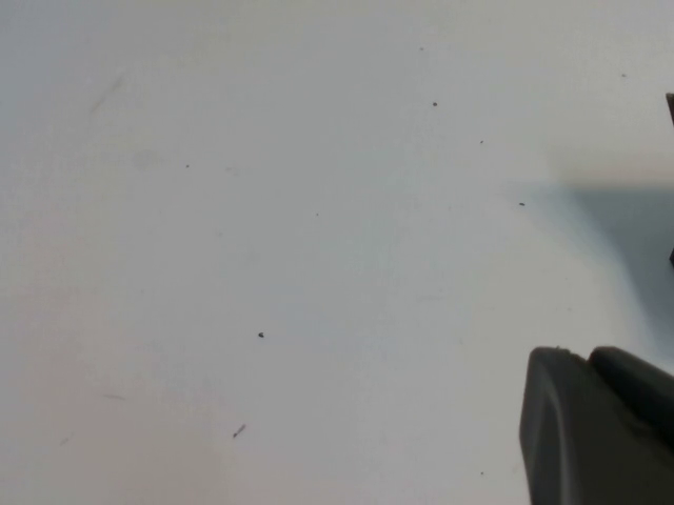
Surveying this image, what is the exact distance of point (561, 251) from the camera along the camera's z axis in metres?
0.30

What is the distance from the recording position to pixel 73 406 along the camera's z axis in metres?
0.27

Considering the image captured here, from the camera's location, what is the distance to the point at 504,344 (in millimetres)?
267

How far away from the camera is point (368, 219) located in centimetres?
32.1

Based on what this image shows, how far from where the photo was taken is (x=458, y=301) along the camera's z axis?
28.2 centimetres

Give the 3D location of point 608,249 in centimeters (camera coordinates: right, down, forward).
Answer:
(12.8, -0.5, 29.8)

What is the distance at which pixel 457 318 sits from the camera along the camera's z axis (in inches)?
10.86

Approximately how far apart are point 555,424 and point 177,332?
0.22 meters

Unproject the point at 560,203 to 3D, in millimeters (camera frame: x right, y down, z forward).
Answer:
(114, -29, 320)

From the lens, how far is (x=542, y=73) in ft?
1.33

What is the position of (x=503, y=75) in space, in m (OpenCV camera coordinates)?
(0.108, -0.118, 0.406)

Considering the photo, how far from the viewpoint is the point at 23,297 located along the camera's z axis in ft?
1.01

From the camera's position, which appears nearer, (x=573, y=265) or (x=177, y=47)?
(x=573, y=265)

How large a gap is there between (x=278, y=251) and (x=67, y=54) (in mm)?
255

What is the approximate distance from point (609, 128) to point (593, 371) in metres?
0.30

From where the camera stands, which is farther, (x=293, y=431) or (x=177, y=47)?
(x=177, y=47)

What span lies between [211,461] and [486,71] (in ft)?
0.97

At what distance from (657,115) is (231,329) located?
26.8 centimetres

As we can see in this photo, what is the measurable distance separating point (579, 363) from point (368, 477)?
146 mm

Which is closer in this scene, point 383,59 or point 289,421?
point 289,421

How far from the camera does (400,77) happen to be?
41.2 centimetres
